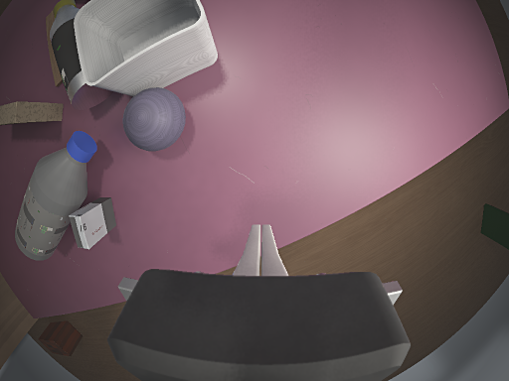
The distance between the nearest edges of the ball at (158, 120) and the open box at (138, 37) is 4 mm.
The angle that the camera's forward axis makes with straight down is 16 degrees.
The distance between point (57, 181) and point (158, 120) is 119 mm.
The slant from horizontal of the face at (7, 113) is 0 degrees.
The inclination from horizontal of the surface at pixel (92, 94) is 90 degrees.
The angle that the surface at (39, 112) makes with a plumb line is 0 degrees.
